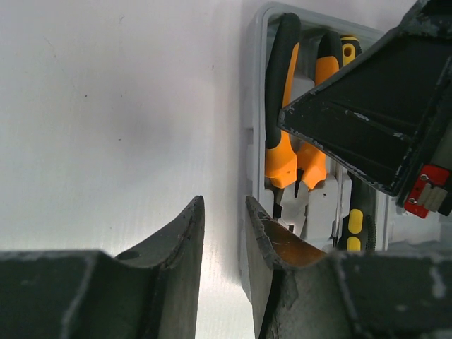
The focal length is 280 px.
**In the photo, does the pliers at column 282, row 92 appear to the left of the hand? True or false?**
False.

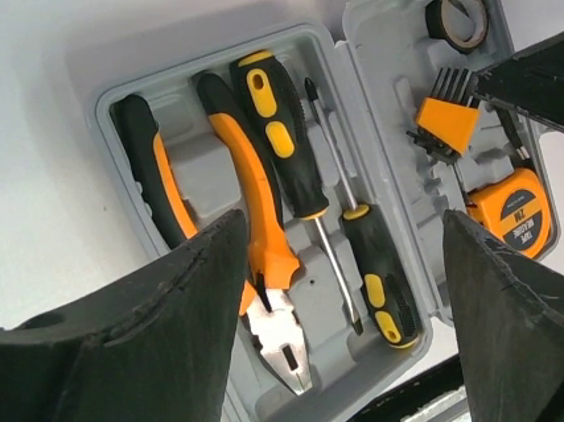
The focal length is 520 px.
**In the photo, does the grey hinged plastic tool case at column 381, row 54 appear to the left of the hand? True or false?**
False.

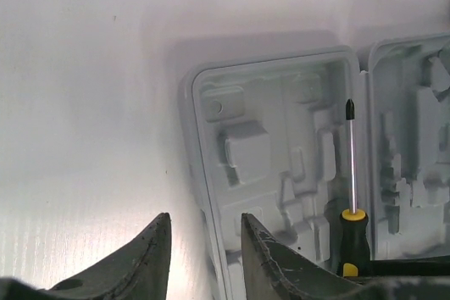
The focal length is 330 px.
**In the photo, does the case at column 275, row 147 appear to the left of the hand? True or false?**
False.

